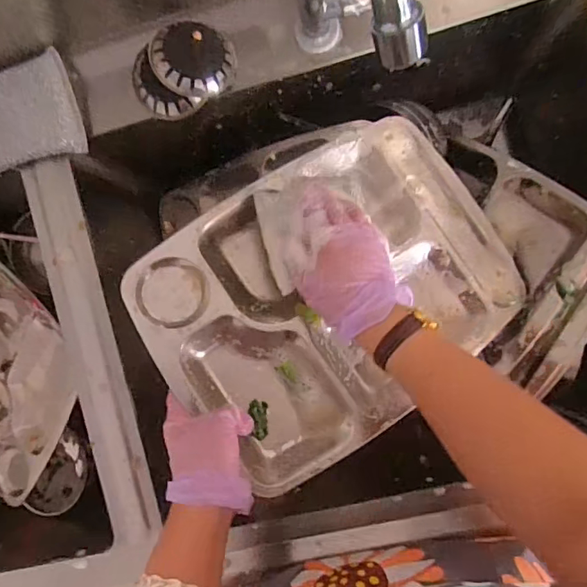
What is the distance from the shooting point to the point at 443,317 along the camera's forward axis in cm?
49.4

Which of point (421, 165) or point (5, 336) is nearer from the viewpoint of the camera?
point (421, 165)

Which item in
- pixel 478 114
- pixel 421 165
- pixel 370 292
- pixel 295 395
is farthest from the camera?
pixel 478 114

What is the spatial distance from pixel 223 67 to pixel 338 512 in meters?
0.442

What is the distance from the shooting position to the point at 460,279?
0.485 metres

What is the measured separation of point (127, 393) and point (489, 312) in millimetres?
366

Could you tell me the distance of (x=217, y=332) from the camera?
0.443 m

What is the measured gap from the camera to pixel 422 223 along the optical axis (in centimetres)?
48.6

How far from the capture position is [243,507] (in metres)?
0.382

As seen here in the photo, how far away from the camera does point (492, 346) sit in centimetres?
49.3

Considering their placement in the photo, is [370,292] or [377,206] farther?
[377,206]

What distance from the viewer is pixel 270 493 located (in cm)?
40.7

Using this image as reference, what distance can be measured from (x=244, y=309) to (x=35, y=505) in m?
0.469

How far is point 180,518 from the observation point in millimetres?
356

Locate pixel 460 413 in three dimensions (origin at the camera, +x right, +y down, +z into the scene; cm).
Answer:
(11.9, 8.6, 35.1)

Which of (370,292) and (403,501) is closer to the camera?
(370,292)

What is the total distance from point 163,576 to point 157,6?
0.481 meters

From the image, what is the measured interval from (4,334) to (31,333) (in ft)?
0.263

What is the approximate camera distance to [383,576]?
1.219 feet

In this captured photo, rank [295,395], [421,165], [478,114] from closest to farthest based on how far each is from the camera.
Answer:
[295,395] → [421,165] → [478,114]

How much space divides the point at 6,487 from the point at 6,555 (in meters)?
0.181

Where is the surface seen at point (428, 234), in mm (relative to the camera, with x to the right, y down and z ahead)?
(133, -58, 484)

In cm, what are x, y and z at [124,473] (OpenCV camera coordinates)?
(-16.9, 18.1, 49.2)
